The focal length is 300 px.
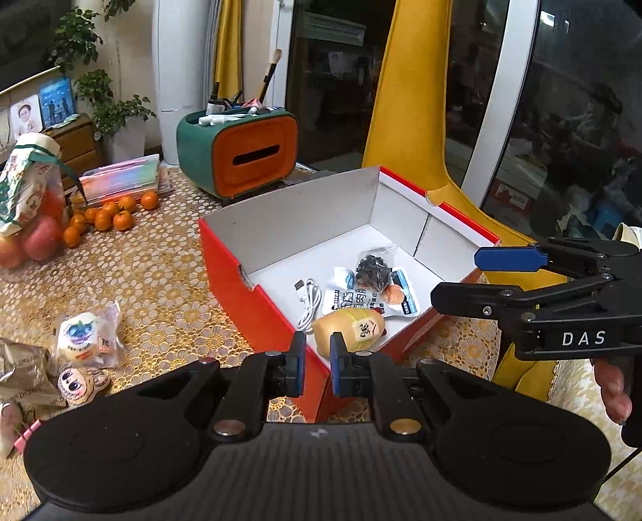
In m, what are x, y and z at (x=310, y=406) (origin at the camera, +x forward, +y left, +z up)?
(0.228, 0.006, -0.115)

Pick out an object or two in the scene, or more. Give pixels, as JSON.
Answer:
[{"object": "yellow bun", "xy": [348, 329]}, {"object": "gold lace-patterned tablecloth", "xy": [161, 273]}]

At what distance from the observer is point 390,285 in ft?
1.213

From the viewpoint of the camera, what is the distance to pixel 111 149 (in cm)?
122.9

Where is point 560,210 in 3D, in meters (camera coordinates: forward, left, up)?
(1.089, -1.177, 0.275)

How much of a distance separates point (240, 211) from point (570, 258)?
310 mm

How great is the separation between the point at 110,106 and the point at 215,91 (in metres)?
1.250

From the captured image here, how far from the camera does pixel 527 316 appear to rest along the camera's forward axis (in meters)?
0.099

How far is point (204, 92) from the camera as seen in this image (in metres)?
1.313

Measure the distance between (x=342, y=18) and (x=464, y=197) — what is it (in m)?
1.625

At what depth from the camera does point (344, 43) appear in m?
1.556

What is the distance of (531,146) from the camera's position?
878 millimetres

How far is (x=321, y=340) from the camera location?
281 mm

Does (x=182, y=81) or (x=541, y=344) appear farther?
(x=182, y=81)

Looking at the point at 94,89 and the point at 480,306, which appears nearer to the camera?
the point at 480,306

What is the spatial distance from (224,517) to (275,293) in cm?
33.3

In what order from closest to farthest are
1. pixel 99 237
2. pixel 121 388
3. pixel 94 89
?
pixel 121 388
pixel 99 237
pixel 94 89

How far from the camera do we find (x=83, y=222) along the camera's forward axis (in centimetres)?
40.3
